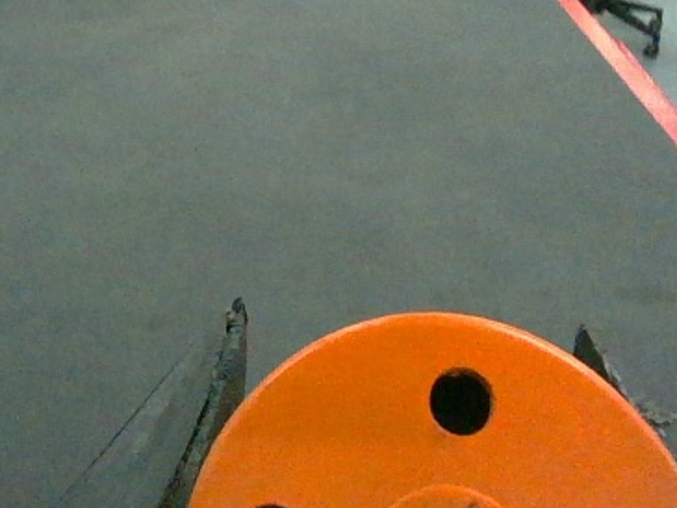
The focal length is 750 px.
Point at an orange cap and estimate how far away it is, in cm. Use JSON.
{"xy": [447, 469], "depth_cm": 6.8}
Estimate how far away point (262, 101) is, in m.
0.710
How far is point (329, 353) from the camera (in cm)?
7.2
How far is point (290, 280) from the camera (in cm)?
47.0
